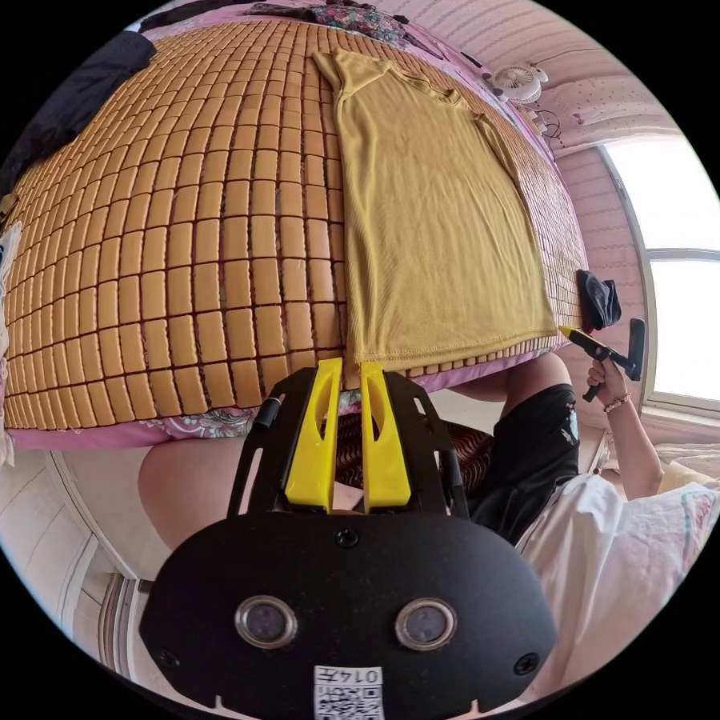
Depth of the surface at (x=277, y=465) from the viewer in centimetres?
7

From the camera, how far is the surface at (x=454, y=350) in centimetres?
27

What distance is the surface at (x=222, y=228) from the camera at in centimetres?
15

